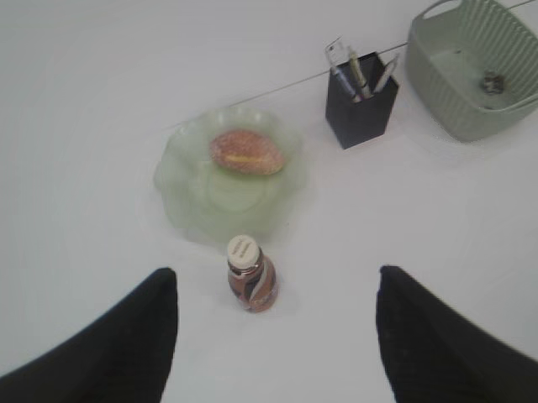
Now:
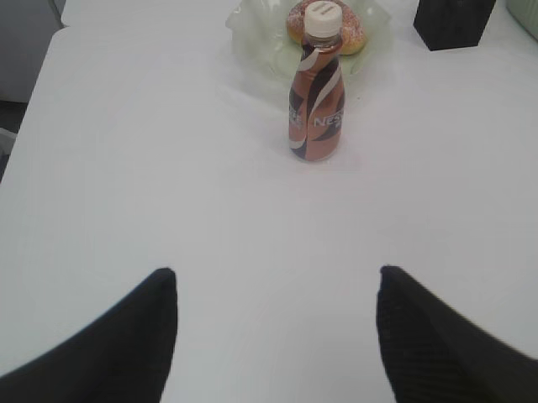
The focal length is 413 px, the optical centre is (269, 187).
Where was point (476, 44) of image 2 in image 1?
[383, 133]
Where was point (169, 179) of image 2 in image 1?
hidden
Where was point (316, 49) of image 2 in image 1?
[242, 273]
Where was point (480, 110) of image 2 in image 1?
[393, 217]
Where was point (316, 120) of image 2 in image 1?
[255, 301]
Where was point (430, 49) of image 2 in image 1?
[344, 147]
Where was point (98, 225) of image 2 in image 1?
out of view
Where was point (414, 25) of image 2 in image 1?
[325, 117]
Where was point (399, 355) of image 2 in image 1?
on the gripper
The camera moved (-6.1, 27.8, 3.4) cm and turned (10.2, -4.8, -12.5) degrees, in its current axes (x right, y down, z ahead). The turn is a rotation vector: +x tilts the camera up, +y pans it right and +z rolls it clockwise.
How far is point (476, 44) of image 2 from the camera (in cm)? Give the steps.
In image 1: (383, 133)
Lens distortion: small
Without the rotation = (383, 133) rotated by (-10.2, 4.8, 12.5) degrees = (422, 236)
Disparity in y = 236 - 44 = 192 px
Pixels from centre = 236 - 187 = 49 px
Depth = (focal length * move down - pixels from centre * move ahead) / disparity = (413 * 27.8 - 49 * 3.4) / 192 = (11481.4 - 166.6) / 192 = 11314.8 / 192 = 58.9 cm
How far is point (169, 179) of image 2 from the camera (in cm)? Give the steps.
In image 1: hidden, so can't triangulate
Depth by eye: about 45.2 cm
